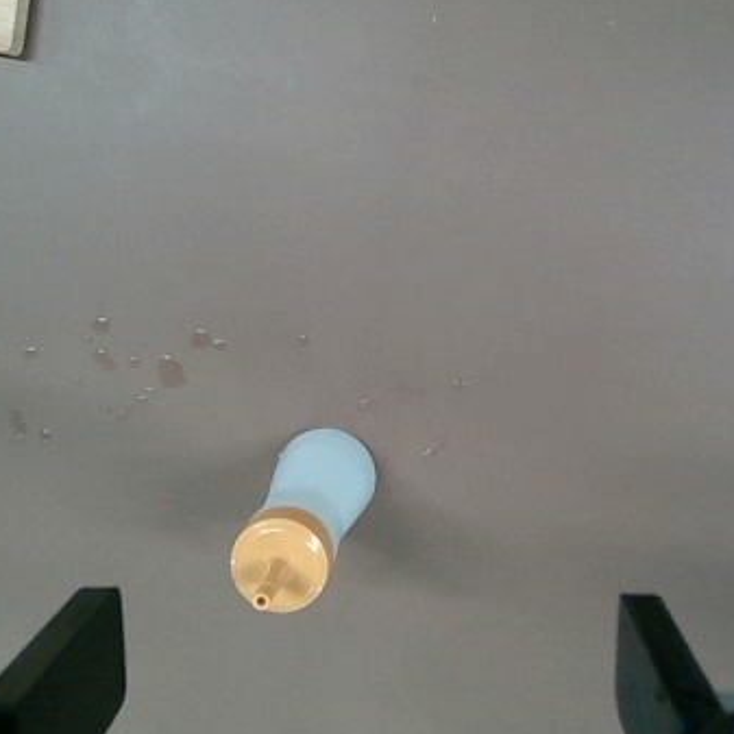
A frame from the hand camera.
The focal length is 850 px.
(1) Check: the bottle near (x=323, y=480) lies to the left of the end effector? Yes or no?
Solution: Yes
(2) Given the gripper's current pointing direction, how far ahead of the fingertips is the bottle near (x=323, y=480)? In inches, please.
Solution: 13.9 inches
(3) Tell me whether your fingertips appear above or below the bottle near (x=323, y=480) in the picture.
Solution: Below
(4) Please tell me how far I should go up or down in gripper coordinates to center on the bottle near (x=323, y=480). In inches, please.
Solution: Down by 3.6 inches
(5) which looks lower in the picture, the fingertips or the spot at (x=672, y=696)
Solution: The spot at (x=672, y=696)
